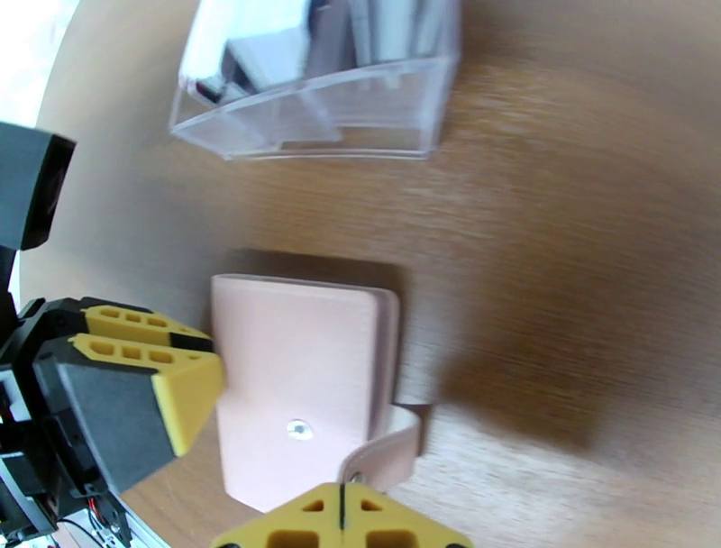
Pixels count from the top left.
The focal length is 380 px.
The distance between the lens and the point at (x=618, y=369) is 0.096 metres.
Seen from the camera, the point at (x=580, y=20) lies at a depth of 0.083 metres.
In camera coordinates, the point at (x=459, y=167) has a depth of 0.114 metres.
